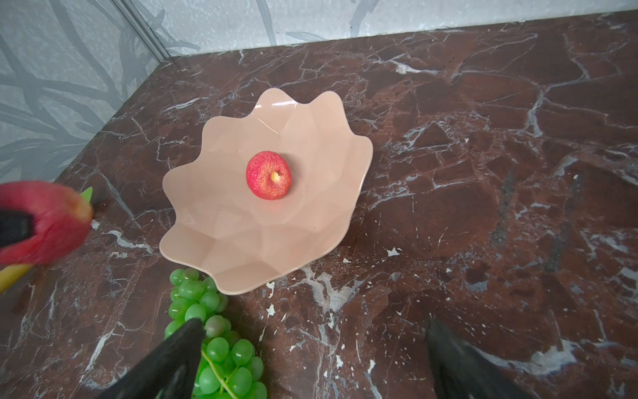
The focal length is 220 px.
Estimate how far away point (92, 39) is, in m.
0.56
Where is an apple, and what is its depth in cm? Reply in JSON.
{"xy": [269, 178], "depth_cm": 27.3}
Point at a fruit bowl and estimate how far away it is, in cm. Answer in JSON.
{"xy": [238, 236], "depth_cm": 27.7}
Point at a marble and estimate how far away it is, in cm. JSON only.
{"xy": [490, 240], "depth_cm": 22.0}
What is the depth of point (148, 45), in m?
0.66
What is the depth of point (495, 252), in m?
0.21
